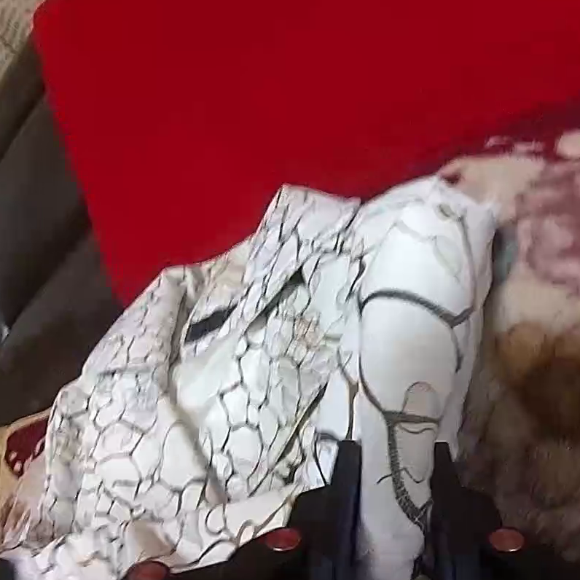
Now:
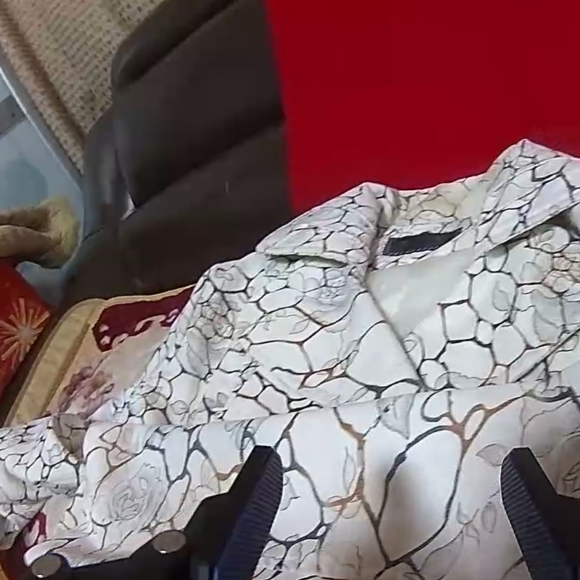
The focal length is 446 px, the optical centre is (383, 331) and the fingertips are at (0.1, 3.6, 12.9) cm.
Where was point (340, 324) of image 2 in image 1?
[154, 429]
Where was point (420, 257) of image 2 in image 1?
[210, 341]
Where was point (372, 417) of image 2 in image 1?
[177, 531]
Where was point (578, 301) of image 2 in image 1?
[310, 370]
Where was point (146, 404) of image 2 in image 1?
[38, 534]
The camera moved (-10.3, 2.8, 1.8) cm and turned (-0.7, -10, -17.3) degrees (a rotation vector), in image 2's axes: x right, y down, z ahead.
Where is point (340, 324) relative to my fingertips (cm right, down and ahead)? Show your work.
In image 1: (154, 429)
Lens distortion: too large to triangulate
Depth ≈ 30.7 cm
Right of the camera = (x − centre x) × depth / focal length = (340 − 383) × 30.7 / 446 = -3.0 cm
Down from the camera = (y − centre y) × depth / focal length = (324 − 331) × 30.7 / 446 = -0.5 cm
Offset = (right, down, depth) − fingertips = (-3.0, -0.5, 30.7) − (0.1, 3.6, 12.9) = (-3.1, -4.1, 17.8) cm
Between the fingers? no
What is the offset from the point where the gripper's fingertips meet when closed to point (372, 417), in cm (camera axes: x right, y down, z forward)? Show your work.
In image 1: (177, 531)
Lens distortion: too large to triangulate
Depth ≈ 20.8 cm
Right of the camera = (x − centre x) × depth / focal length = (372 − 383) × 20.8 / 446 = -0.5 cm
Down from the camera = (y − centre y) × depth / focal length = (417 − 331) × 20.8 / 446 = 4.0 cm
Offset = (right, down, depth) − fingertips = (-0.5, 4.0, 20.8) − (0.1, 3.6, 12.9) = (-0.6, 0.4, 7.9) cm
Between the fingers? no
